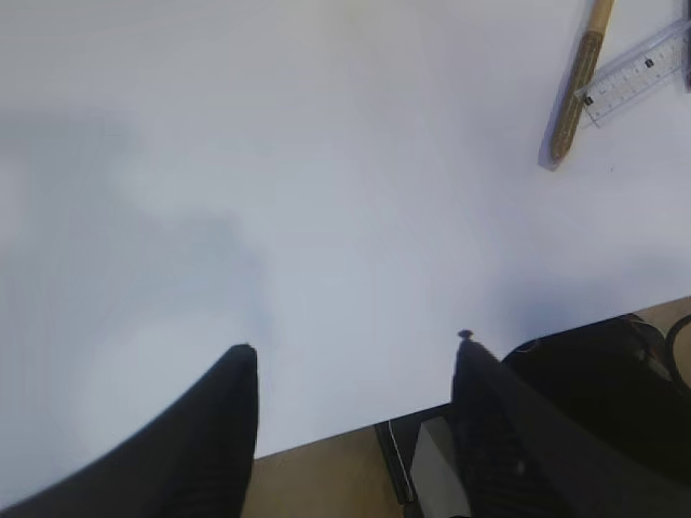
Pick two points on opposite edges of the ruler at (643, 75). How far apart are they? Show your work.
Real size ≈ 3.2 cm
Endpoints: (629, 52), (653, 90)
Apparent size = √((653 - 629)² + (90 - 52)²) = 45 px
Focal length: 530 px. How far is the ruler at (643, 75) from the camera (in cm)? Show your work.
Depth = focal length × real size / apparent size = 530 × 3.2 / 45 = 37.7 cm
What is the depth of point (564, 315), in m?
0.36
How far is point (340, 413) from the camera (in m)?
0.36
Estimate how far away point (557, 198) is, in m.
0.37
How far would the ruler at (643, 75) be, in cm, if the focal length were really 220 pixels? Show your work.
Depth = focal length × real size / apparent size = 220 × 3.2 / 45 = 15.6 cm
